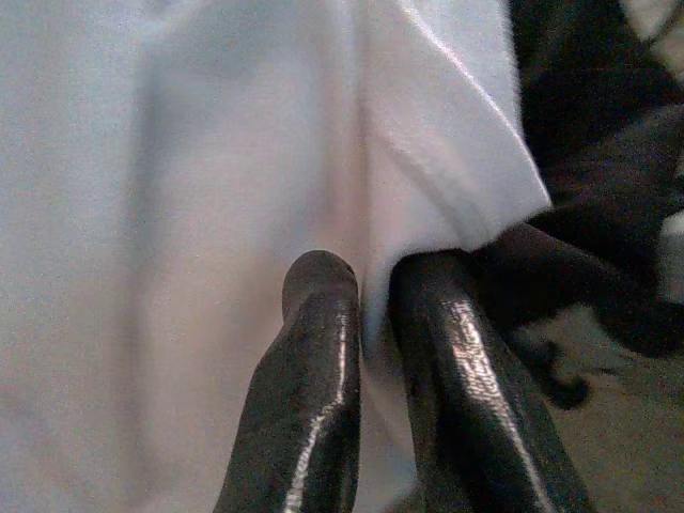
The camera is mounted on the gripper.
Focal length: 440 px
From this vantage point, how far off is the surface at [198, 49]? About 10.9 cm
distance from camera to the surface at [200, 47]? About 10.8 cm
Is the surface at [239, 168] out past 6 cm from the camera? Yes
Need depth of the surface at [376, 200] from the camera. About 7.7 cm
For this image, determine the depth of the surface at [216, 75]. About 10.9 cm
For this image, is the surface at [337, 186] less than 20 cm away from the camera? Yes
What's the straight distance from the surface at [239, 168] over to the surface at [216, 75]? About 2.5 cm
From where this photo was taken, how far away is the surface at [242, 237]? About 10.7 cm
